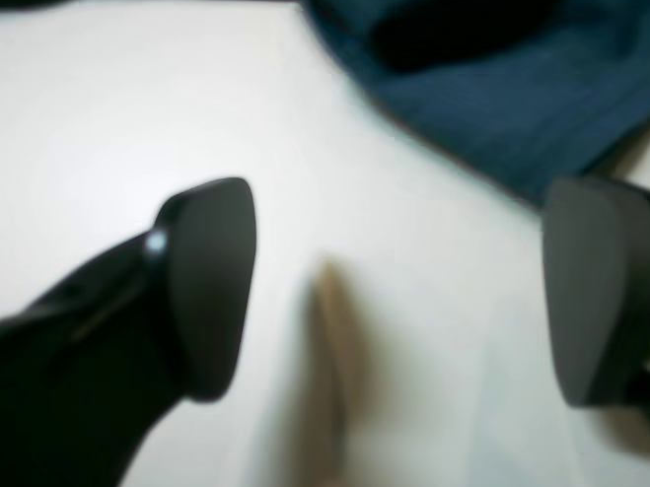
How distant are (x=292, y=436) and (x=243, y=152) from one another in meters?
0.075

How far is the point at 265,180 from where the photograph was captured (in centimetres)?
14.8

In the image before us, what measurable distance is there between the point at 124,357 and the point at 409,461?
7.2 cm

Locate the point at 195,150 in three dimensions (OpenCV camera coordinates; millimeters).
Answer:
(-35, -26, 155)

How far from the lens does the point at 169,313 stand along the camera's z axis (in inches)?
3.26

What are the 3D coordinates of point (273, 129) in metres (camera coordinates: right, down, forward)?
(-0.013, -0.031, 0.152)

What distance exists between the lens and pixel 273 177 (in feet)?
0.485

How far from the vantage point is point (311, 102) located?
152 mm

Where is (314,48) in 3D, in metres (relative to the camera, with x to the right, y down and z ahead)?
(-0.003, -0.056, 0.157)

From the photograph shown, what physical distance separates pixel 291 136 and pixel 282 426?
7.6 centimetres

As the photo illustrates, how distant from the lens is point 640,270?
0.066 metres

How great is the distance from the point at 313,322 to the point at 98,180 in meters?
0.073

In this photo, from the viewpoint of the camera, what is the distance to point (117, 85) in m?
0.165

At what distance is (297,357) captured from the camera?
133 mm

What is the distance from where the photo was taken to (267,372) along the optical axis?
134 millimetres

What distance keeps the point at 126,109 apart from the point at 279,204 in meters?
0.055

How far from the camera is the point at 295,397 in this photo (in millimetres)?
131

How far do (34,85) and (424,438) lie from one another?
0.489 ft
